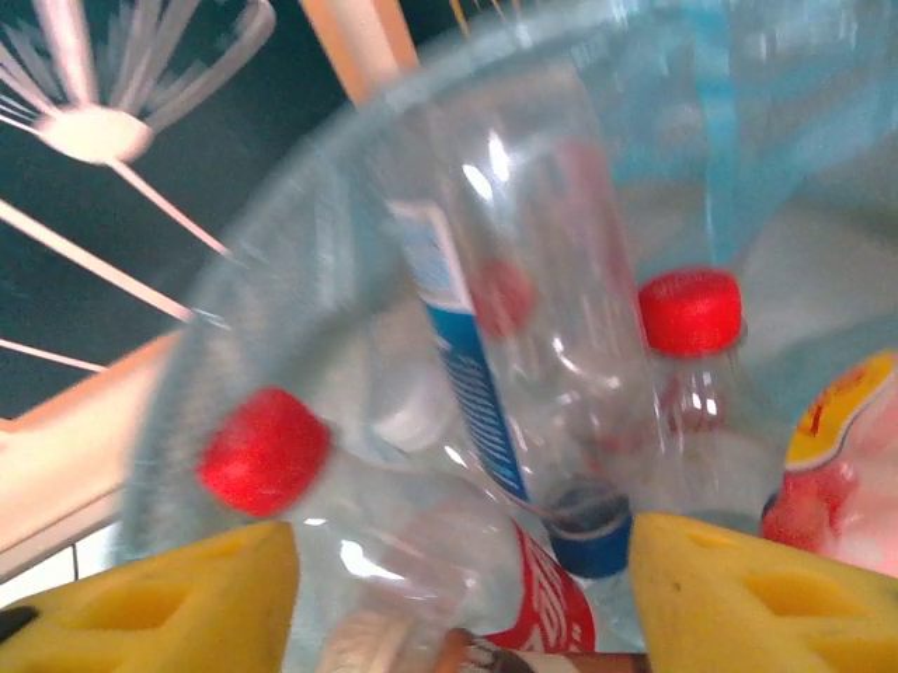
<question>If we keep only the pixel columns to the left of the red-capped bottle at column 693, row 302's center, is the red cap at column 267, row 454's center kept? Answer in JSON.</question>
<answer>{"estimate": "yes"}</answer>
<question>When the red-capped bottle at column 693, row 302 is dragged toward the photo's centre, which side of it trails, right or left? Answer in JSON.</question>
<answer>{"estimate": "right"}</answer>
